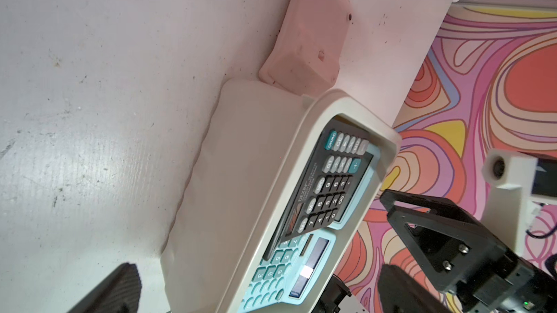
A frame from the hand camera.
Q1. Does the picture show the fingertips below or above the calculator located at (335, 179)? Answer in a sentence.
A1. In the picture, the fingertips are below the calculator located at (335, 179).

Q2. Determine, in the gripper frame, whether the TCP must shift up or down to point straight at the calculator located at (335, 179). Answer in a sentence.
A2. To aim directly at the calculator located at (335, 179), the end effector must shift, in its own frame, down.

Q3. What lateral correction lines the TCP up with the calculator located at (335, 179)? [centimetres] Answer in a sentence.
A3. The left-right offset of the calculator located at (335, 179) with respect to the end effector is 7 centimeters to the right.

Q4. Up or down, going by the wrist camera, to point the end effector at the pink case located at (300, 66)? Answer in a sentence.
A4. From the wrist cam's viewpoint, getting the tool on the pink case means going up.

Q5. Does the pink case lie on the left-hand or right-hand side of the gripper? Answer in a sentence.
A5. With respect to the fingers, the pink case is located on the right.

